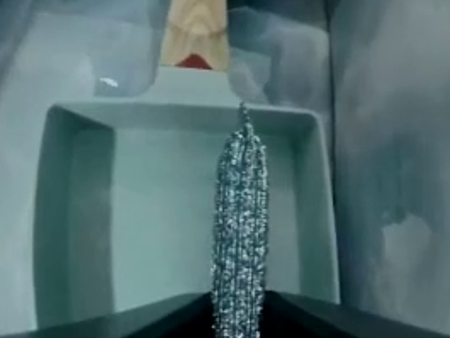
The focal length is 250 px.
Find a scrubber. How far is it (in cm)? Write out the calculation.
Location: (240, 238)
Endpoints: (211, 290), (264, 291)
Size in pixels = √((264 − 211)² + (291 − 290)²) = 53 px
Physical size ≈ 2.1 cm
Depth = focal length × physical size ÷ size in pixels = 250 × 2.1 ÷ 53 = 9.9 cm
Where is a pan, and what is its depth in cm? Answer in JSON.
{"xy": [124, 201], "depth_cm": 14.5}
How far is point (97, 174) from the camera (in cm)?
14.3
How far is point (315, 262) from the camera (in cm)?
15.5
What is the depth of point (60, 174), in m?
0.125
